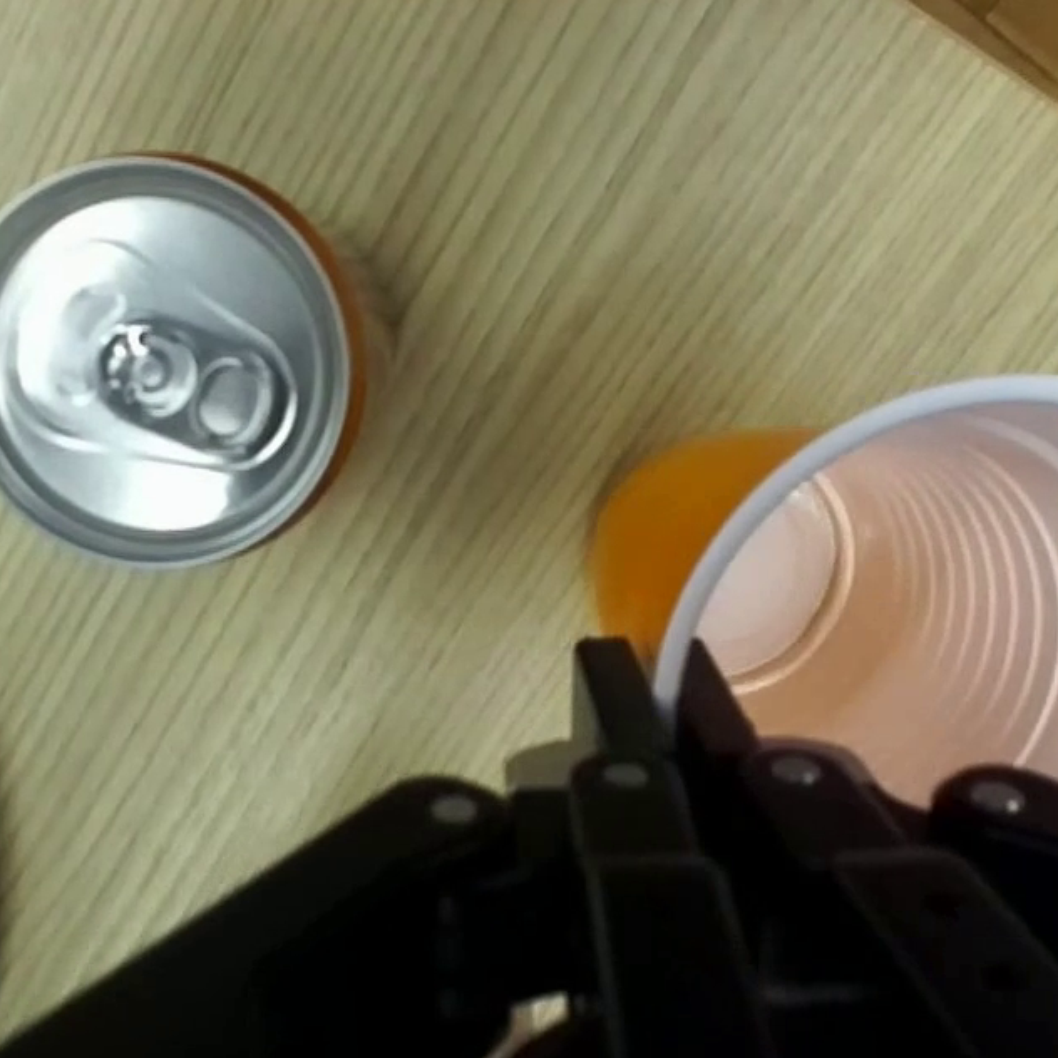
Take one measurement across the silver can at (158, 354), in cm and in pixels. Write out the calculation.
True size ≈ 5.3 cm
Edge pixels: (93, 551), (220, 168)
Size in pixels = √((220 − 93)² + (551 − 168)²) = 404 px
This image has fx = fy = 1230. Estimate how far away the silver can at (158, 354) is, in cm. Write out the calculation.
Depth = focal length × true size / size in pixels = 1230 × 5.3 / 404 = 16.1 cm
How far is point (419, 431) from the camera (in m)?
0.268
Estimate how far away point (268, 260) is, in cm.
16.0
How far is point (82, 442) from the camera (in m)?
0.164
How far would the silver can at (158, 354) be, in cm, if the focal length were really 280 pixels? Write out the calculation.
Depth = focal length × true size / size in pixels = 280 × 5.3 / 404 = 3.7 cm
